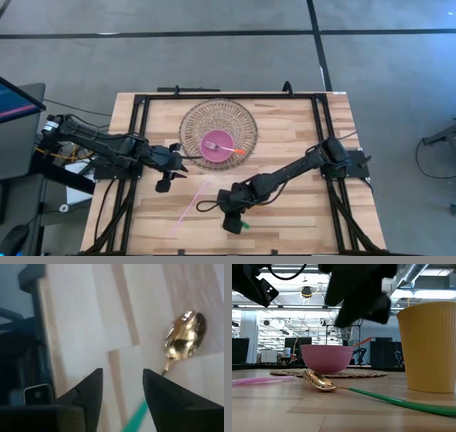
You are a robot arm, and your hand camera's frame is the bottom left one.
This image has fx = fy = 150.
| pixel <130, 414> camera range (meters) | 0.18 |
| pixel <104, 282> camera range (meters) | 0.19 |
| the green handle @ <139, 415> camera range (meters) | 0.17 |
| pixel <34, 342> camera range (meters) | 0.24 |
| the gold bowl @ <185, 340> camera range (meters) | 0.16 |
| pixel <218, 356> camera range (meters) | 0.15 |
